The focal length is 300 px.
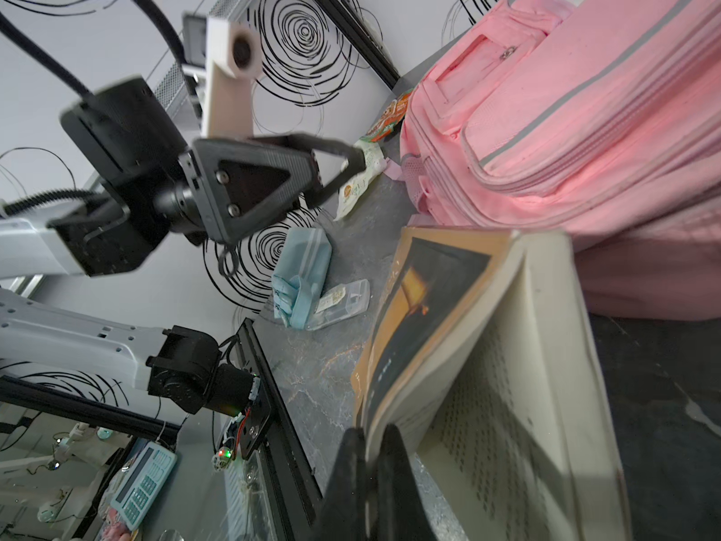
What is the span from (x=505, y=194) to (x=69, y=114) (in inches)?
12.82

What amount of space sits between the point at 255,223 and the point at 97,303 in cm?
65.7

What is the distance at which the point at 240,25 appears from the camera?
216mm

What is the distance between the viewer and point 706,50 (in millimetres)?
118

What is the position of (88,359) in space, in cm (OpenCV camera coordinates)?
(-33.0, 10.2, 37.8)

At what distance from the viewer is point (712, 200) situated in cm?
10.4

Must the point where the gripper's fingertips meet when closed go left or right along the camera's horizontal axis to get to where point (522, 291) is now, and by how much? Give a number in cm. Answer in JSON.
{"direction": "right", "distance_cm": 3.4}

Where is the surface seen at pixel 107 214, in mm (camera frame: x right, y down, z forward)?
(-228, -48, 281)

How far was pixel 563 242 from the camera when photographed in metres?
0.065

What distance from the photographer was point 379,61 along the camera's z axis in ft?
2.690

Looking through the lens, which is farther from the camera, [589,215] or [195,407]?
[195,407]

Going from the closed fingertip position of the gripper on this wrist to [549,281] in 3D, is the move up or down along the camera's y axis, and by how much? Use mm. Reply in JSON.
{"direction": "up", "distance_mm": 47}

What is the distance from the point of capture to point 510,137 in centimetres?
20.5

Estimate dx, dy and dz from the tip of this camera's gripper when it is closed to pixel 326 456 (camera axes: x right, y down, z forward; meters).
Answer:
(-0.035, 0.120, 0.202)

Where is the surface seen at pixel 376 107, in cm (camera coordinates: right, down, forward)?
(4.6, -43.2, 85.5)

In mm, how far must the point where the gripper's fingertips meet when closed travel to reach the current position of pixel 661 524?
132

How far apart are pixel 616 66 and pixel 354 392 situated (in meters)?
0.305

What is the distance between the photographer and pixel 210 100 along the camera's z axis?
0.744 ft

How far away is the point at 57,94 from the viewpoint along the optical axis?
0.576 meters

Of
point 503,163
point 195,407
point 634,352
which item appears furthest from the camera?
point 195,407

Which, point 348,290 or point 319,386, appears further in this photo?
point 348,290

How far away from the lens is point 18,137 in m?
0.564

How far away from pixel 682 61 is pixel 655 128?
24 millimetres

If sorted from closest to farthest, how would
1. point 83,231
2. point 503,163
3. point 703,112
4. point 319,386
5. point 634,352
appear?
point 703,112
point 634,352
point 503,163
point 83,231
point 319,386

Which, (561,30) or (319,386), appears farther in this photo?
(319,386)

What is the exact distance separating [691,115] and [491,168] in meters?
0.093

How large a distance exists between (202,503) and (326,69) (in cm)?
88.7
